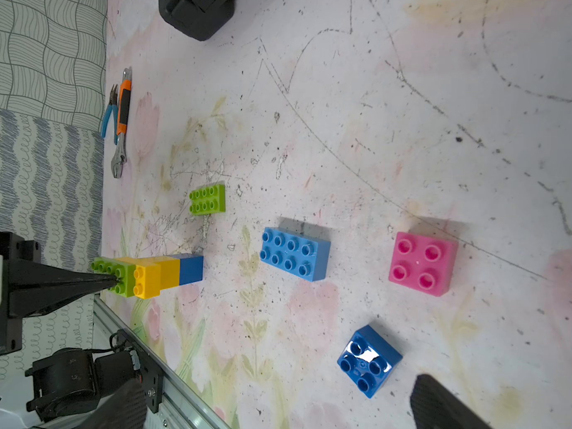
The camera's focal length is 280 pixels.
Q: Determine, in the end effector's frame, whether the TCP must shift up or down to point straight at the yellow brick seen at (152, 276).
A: down
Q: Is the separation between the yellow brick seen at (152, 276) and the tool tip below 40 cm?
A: yes
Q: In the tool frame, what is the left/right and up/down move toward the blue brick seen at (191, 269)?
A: left by 11.1 cm / down by 10.9 cm
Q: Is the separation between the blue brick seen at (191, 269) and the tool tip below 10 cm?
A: no
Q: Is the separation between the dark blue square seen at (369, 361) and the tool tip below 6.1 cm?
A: no
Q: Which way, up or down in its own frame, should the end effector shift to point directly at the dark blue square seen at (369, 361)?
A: down
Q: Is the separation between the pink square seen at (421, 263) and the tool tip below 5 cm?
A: no
